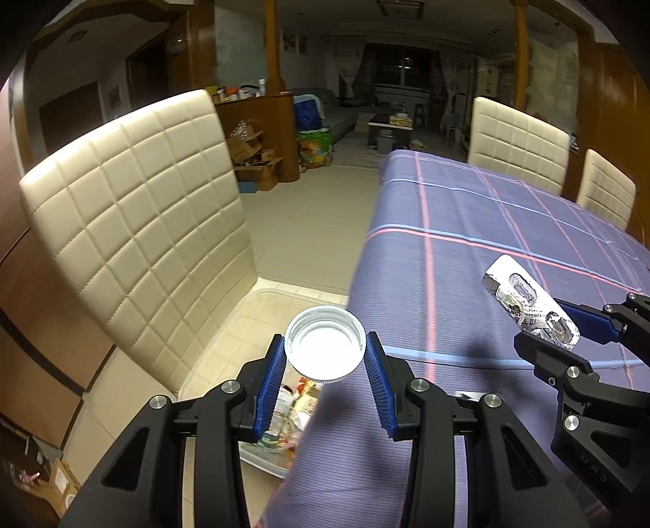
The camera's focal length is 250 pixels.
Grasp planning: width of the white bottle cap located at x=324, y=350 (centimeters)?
4.1 cm
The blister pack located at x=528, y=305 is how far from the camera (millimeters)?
106 mm
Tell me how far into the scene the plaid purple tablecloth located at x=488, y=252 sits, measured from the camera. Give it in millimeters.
257 mm
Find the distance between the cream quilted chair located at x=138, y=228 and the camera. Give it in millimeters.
298 mm
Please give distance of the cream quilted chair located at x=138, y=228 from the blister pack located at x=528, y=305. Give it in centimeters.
45.3 cm
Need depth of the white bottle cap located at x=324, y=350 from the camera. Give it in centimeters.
12.0 cm
